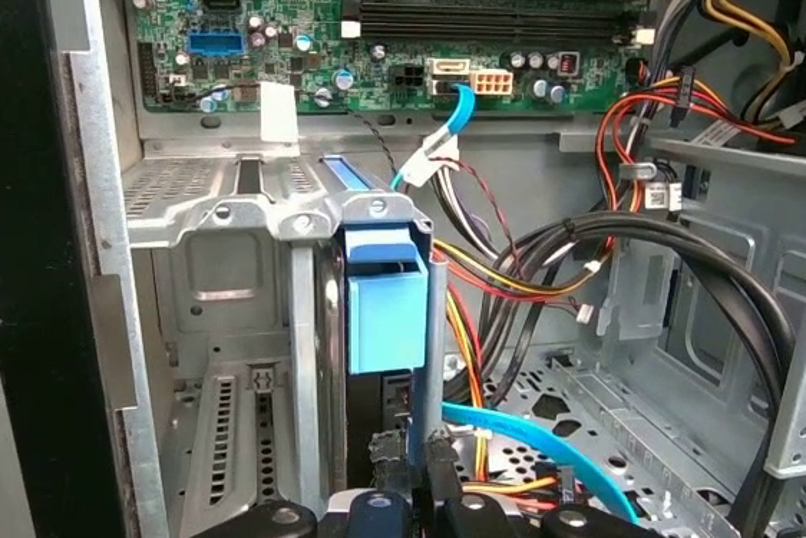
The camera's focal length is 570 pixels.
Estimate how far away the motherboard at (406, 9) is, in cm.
25.9
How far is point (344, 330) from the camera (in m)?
0.151
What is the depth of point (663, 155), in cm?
28.0
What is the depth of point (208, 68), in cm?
24.9
